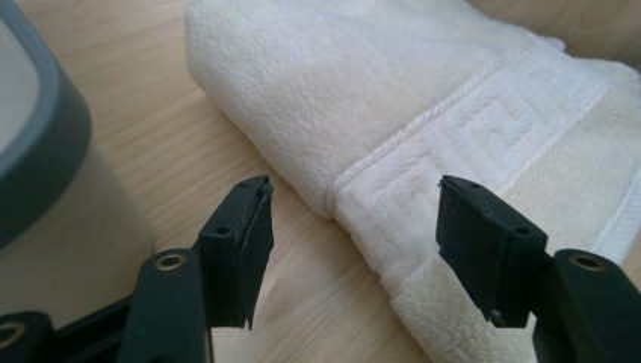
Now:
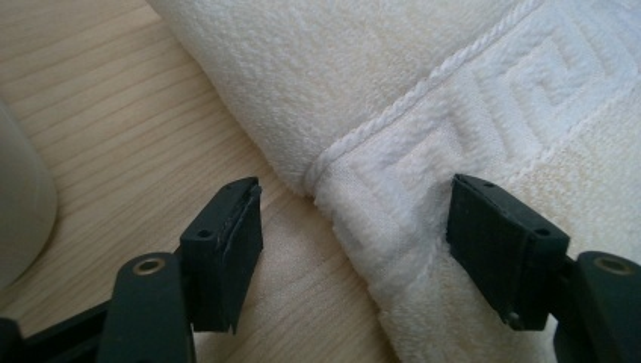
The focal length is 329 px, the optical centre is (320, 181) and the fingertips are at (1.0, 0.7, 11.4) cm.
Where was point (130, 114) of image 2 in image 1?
[194, 172]
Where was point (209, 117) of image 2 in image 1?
[251, 170]
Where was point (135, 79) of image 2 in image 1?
[195, 145]
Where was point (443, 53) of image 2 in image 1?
[413, 113]
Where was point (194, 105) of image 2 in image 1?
[239, 162]
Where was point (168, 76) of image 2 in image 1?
[218, 141]
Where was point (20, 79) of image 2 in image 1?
[117, 151]
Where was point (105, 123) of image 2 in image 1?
[176, 180]
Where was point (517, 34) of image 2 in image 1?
[469, 99]
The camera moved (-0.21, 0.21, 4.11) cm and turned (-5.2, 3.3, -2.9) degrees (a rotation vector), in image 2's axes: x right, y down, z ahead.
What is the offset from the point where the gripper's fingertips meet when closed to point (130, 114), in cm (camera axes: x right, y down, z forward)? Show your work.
In image 1: (194, 172)
Lens distortion: small
Without the rotation = (194, 172) rotated by (5.2, -3.3, 2.9) degrees = (172, 134)
Parallax in x = 172 - 130 = 42 px
Pixels from centre = 172 - 320 = -148 px
Depth = (focal length * move right - pixels from centre * move ahead) / parallax = (329 * (-0.21) - (-148) * 4.11) / 42 = (-69.09 - (-608.28)) / 42 = 539.19 / 42 = 12.8 cm
Right of the camera = (x - centre x) * depth / focal length = (130 - 320) * 12.8 / 329 = -7.4 cm
Down from the camera = (y - centre y) * depth / focal length = (114 - 181) * 12.8 / 329 = -2.6 cm
Offset = (right, down, depth) - fingertips = (-7.4, -2.6, 12.8) - (1.0, 0.7, 11.4) = (-8.4, -3.3, 1.4) cm
Between the fingers? no
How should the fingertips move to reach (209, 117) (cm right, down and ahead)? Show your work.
In image 1: (251, 170)
Lens distortion: small
Without the rotation = (251, 170) rotated by (5.2, -3.3, 2.9) degrees = (232, 136)
Parallax in x = 232 - 209 = 23 px
Pixels from centre = 232 - 320 = -88 px
Depth = (focal length * move right - pixels from centre * move ahead) / parallax = (329 * (-0.21) - (-88) * 4.11) / 23 = (-69.09 - (-361.68)) / 23 = 292.59 / 23 = 12.7 cm
Right of the camera = (x - centre x) * depth / focal length = (209 - 320) * 12.7 / 329 = -4.3 cm
Down from the camera = (y - centre y) * depth / focal length = (117 - 181) * 12.7 / 329 = -2.5 cm
Offset = (right, down, depth) - fingertips = (-4.3, -2.5, 12.7) - (1.0, 0.7, 11.4) = (-5.3, -3.2, 1.3) cm
Between the fingers? no
